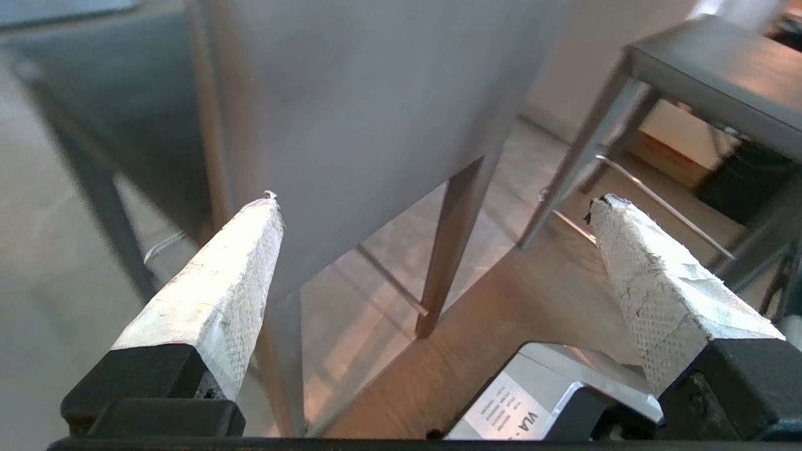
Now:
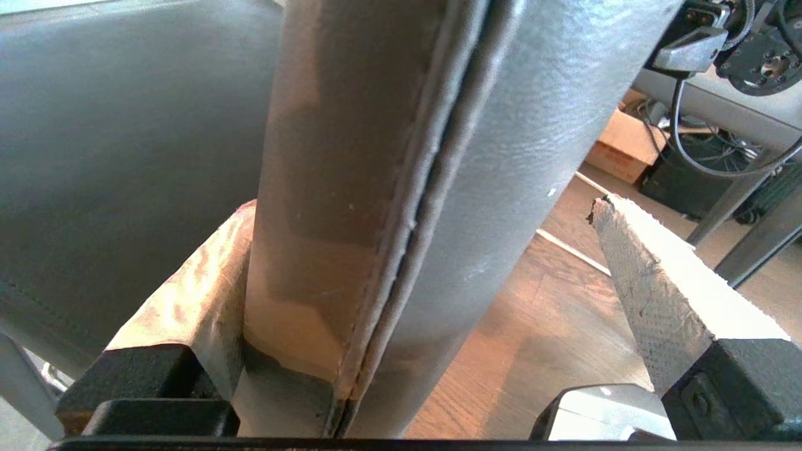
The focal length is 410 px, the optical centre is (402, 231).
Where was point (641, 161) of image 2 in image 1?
[701, 165]
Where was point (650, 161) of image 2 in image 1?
[710, 167]
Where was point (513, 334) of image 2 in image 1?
[520, 305]
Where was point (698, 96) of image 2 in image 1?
[710, 98]
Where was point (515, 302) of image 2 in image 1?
[531, 280]
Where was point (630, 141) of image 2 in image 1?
[690, 144]
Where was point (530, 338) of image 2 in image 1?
[536, 312]
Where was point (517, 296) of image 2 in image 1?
[534, 275]
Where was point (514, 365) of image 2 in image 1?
[513, 331]
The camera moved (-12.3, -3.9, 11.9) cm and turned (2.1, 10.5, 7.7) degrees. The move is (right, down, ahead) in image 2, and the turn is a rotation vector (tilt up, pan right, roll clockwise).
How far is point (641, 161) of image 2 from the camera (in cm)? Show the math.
Match in image 1: (701, 165)
Lens distortion: small
Corrected for the turn = (701, 165) rotated by (-2.1, -10.5, -7.7) degrees = (588, 156)
Disparity in x = 588 - 641 = -53 px
Pixels from centre = 588 - 402 = 186 px
Depth = (focal length × move right - pixels from centre × move ahead) / disparity = (410 × (-12.3) - 186 × 11.9) / (-53) = (-5043 - 2213.4) / (-53) = -7256.4 / (-53) = 136.9 cm
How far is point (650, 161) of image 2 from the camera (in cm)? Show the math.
Match in image 1: (710, 167)
Lens distortion: small
Corrected for the turn = (710, 167) rotated by (-2.1, -10.5, -7.7) degrees = (596, 157)
Disparity in x = 596 - 650 = -54 px
Pixels from centre = 596 - 402 = 194 px
Depth = (focal length × move right - pixels from centre × move ahead) / disparity = (410 × (-12.3) - 194 × 11.9) / (-54) = (-5043 - 2308.6) / (-54) = -7351.6 / (-54) = 136.1 cm
